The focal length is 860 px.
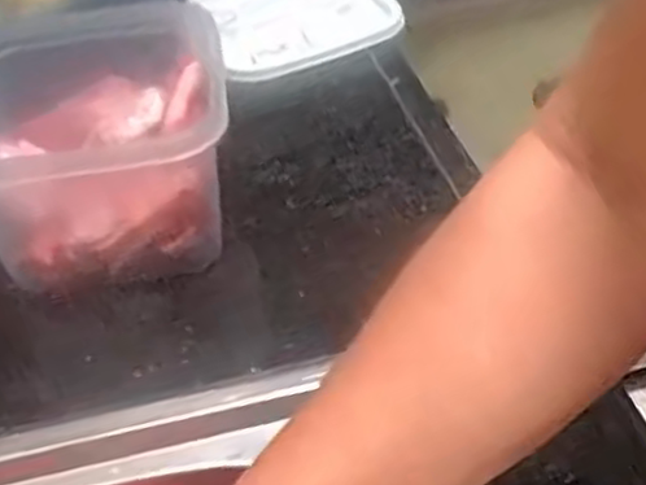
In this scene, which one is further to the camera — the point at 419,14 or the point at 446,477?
the point at 419,14

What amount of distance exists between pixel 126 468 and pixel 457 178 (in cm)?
27.5

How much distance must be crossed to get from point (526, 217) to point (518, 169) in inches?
0.73

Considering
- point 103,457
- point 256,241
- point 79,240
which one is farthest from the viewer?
point 256,241

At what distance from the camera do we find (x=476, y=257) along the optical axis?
1.010 feet

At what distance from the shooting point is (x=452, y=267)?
0.310 metres

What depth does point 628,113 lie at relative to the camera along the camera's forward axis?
295mm

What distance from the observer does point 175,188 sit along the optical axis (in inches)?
17.84

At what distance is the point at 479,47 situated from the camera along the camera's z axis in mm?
898

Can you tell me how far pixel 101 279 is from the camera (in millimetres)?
482

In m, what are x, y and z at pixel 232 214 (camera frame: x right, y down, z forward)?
(-0.055, -0.017, 0.528)

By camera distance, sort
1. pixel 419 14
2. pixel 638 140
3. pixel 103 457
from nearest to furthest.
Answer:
pixel 638 140
pixel 103 457
pixel 419 14

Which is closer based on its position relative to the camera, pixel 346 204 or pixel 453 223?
pixel 453 223

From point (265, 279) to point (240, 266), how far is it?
17mm

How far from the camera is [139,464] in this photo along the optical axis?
411 millimetres

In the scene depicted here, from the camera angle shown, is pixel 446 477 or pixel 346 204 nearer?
pixel 446 477

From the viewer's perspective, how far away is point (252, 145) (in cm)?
57.5

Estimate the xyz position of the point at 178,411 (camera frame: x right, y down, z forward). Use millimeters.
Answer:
(-72, 84, 423)

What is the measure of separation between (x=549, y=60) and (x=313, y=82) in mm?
394

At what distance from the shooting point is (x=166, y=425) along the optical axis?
0.417m

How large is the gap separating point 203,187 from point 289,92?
7.14 inches

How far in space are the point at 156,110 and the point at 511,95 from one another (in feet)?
1.737

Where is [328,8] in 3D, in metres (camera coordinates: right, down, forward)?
(0.004, -0.191, 0.717)
